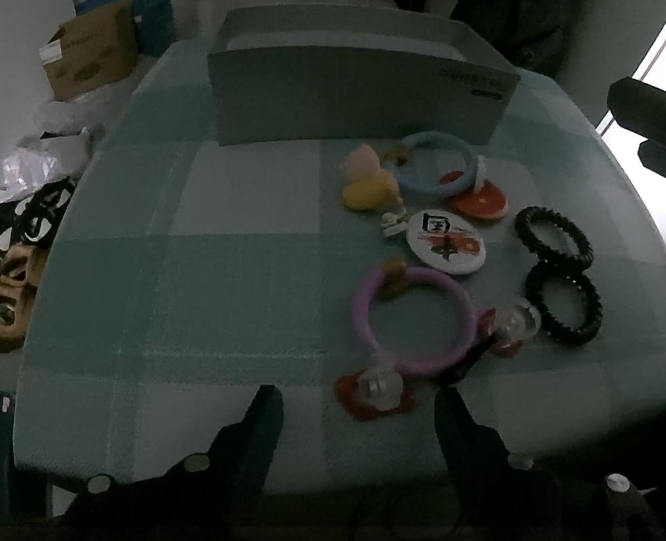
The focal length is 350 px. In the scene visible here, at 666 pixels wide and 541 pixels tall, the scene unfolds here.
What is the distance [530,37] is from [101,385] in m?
0.62

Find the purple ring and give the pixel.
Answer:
(412,319)

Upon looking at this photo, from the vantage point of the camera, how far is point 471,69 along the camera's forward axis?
6.37 inches

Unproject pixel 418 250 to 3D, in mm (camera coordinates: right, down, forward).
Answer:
(37, -9, 151)

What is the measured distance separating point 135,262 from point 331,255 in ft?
0.30

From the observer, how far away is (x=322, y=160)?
0.19 metres

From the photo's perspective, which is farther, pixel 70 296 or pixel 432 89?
pixel 432 89

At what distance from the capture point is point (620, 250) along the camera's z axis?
0.18 m

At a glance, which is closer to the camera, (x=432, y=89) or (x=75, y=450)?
(x=75, y=450)

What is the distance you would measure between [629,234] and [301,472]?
26.3cm

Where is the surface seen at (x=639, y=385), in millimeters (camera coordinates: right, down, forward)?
(167, 57, 127)

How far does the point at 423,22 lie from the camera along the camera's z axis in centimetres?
21.1

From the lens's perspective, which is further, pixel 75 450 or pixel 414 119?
pixel 414 119

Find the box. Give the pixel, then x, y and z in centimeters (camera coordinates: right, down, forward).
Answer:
(357,94), at (1.2, -9.7, 17.3)

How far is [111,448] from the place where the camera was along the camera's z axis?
101 millimetres

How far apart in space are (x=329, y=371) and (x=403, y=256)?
0.208 ft

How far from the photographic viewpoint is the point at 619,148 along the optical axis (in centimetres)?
38.5

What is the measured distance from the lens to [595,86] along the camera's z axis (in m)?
0.35

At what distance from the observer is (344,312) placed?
0.458 feet
